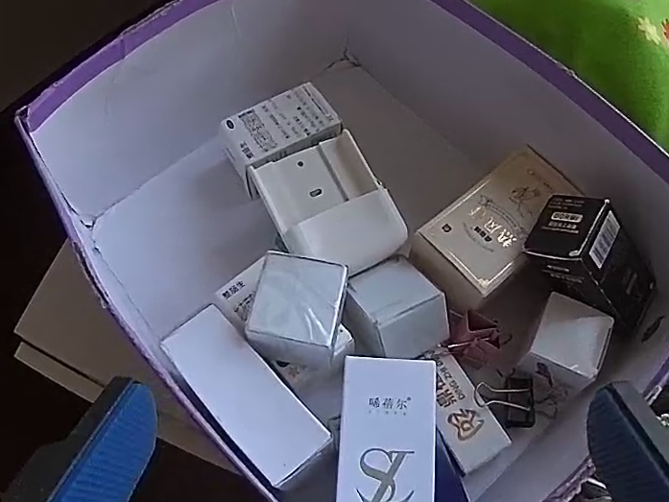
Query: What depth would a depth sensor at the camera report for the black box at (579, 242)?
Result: roughly 11.0 inches
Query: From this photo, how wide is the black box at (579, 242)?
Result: roughly 1.9 inches
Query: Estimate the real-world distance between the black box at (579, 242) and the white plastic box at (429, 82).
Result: roughly 6.5 inches
